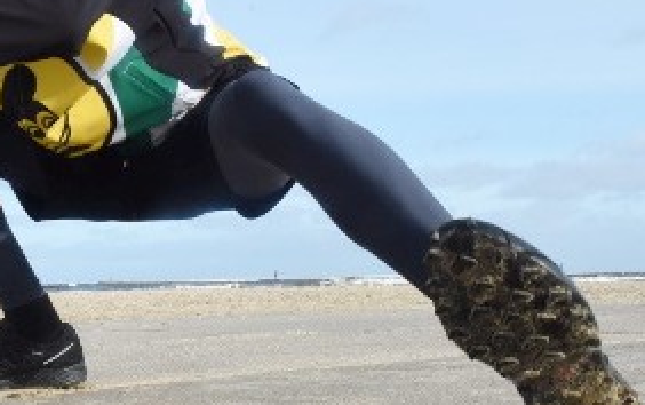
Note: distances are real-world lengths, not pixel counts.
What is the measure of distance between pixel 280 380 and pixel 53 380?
20.2 inches

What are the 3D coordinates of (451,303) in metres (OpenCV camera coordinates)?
(0.17, 0.14, 1.75)

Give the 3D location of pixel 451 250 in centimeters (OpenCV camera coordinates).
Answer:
(17, 7, 174)

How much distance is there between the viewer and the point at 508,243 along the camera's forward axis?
5.52 feet

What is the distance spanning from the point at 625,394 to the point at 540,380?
0.11 m

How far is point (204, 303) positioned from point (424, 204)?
12849mm

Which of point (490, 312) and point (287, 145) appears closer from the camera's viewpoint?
point (490, 312)

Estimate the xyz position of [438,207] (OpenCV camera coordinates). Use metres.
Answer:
(0.17, 0.01, 1.90)

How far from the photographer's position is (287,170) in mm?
2111

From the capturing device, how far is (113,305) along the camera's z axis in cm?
1559

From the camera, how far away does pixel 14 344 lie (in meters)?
2.77

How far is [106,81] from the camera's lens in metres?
2.26

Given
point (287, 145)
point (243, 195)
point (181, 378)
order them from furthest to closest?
point (181, 378) > point (243, 195) > point (287, 145)

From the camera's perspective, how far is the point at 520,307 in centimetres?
168

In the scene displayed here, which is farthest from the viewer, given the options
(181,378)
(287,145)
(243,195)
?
(181,378)

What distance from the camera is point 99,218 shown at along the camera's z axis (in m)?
2.68

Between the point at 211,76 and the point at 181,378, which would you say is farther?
the point at 181,378

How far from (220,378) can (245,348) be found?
1.22 meters

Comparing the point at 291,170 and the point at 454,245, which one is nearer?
the point at 454,245

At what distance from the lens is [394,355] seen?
3.67m

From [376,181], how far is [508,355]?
1.17ft

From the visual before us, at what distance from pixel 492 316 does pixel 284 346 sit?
8.61 ft

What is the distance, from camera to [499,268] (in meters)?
1.69
